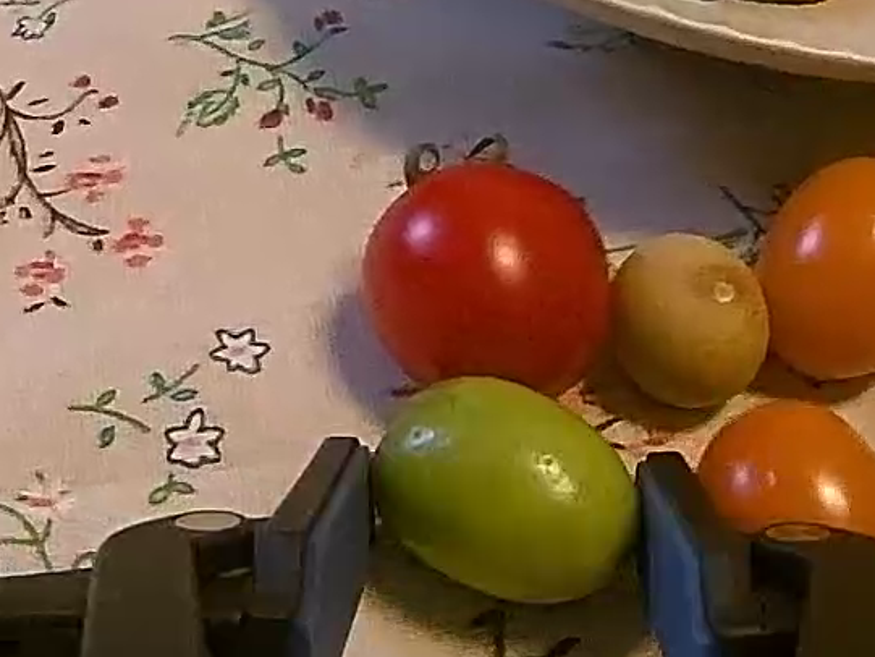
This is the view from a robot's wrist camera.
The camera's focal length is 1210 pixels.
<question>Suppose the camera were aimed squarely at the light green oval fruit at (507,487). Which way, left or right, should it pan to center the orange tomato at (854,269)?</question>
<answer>right</answer>
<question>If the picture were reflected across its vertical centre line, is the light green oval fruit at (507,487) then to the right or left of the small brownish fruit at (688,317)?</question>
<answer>right</answer>
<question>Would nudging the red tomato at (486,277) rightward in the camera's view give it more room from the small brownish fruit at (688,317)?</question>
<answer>no</answer>
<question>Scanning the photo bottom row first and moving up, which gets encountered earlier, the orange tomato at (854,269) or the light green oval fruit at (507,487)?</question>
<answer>the light green oval fruit</answer>
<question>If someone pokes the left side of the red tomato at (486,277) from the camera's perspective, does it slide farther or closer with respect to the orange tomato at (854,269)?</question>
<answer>closer</answer>
